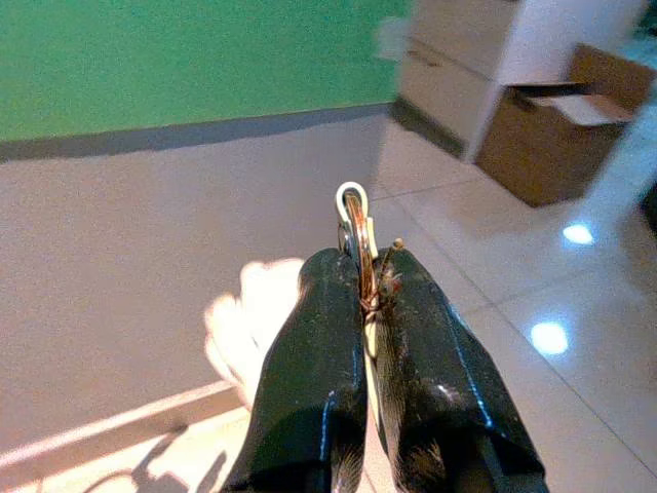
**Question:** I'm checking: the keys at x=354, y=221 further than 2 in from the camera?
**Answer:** yes

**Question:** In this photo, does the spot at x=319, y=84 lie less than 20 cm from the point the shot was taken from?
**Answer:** no

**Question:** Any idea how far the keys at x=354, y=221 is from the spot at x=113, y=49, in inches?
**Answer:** Straight line: 14.6 in.

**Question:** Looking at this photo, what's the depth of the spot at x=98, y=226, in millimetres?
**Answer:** 469 mm.

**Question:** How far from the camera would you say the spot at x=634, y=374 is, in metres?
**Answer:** It's about 0.938 m away.

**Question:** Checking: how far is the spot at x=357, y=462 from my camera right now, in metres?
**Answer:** It's about 0.067 m away.

